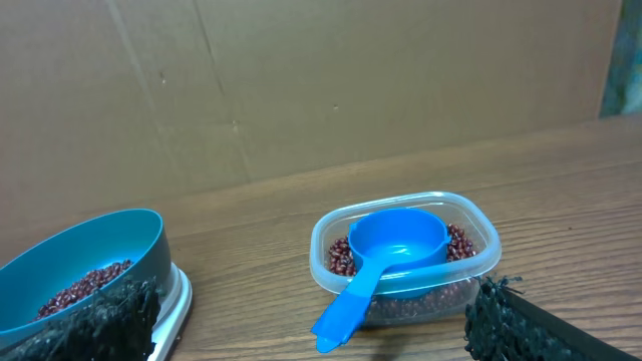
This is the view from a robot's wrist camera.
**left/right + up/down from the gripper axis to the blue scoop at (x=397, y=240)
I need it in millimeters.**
Shift 80 millimeters right and 125 millimeters down.

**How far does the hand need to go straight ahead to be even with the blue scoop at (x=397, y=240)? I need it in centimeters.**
Still 20.7 centimeters.

